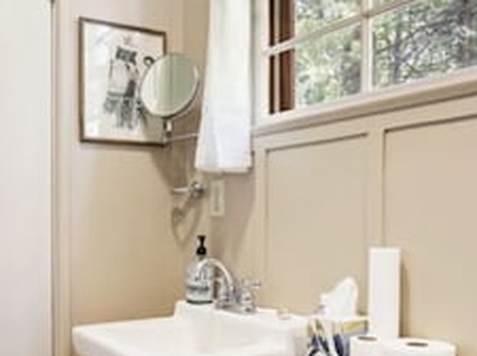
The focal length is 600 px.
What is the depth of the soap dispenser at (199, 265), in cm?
178.4
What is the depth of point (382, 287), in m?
1.292
